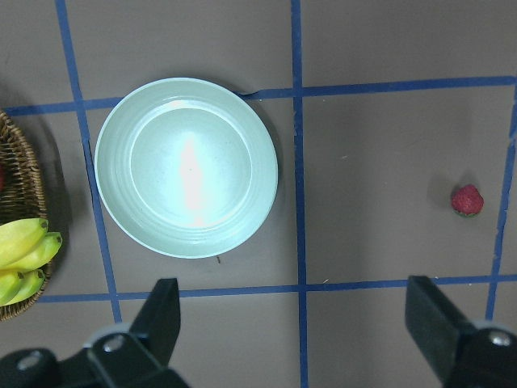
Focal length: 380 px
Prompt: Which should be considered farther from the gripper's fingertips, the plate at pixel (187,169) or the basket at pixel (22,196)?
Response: The basket

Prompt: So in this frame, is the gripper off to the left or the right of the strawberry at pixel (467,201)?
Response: Left

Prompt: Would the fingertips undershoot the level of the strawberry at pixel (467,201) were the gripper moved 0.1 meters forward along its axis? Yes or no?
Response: Yes

